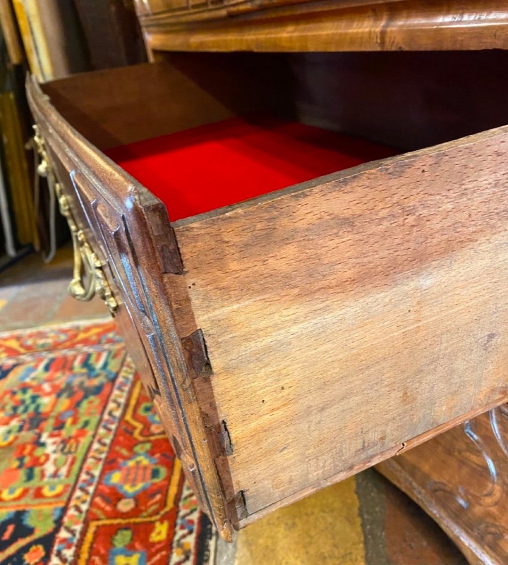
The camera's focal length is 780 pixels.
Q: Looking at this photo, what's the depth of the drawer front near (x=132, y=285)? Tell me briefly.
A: The camera is 59.3 cm from the drawer front near (x=132, y=285).
